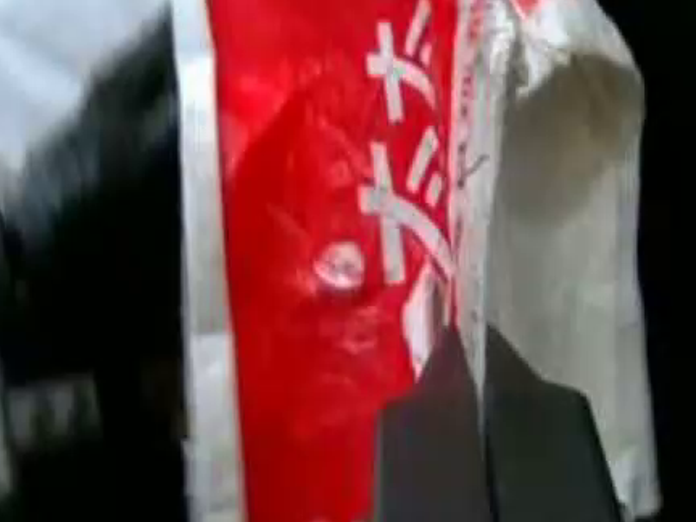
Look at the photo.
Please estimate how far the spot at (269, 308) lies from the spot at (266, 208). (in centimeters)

1.4 centimeters

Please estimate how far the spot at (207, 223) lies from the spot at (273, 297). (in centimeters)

1.6 centimeters

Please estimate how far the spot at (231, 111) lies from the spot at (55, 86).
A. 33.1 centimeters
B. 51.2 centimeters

B

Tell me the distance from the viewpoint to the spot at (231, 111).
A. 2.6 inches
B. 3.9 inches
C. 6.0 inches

C

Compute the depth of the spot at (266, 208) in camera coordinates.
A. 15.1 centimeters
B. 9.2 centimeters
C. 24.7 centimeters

A

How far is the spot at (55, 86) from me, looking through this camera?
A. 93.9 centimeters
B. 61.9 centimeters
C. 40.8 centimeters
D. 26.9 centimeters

B

